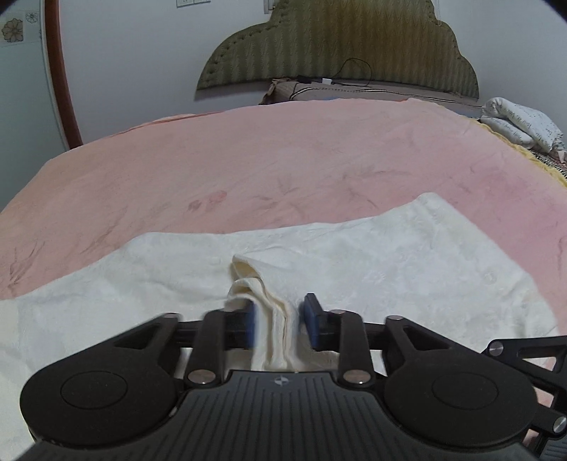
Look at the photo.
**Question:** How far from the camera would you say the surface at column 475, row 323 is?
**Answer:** About 13.2 centimeters.

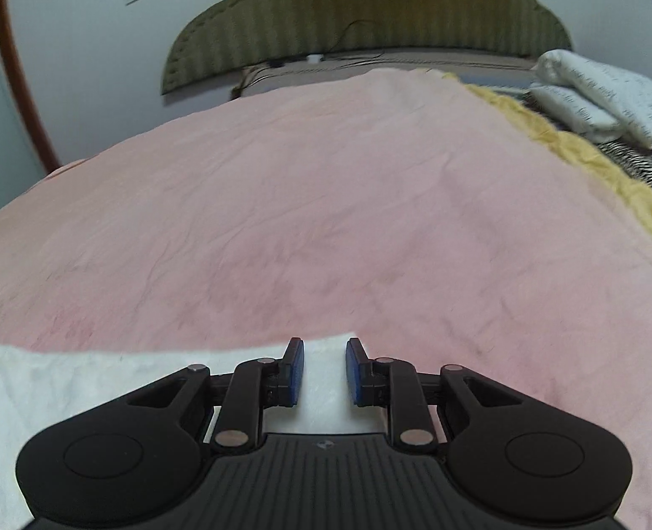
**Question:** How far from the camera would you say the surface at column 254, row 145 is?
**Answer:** About 40.8 centimeters.

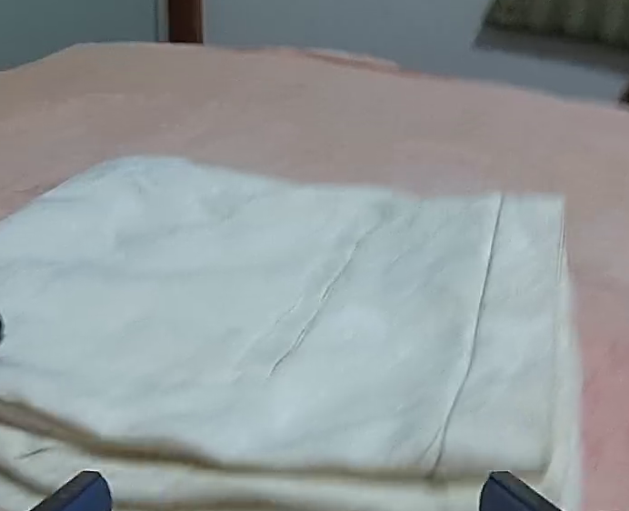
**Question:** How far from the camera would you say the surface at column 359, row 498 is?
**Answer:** About 18.2 centimeters.

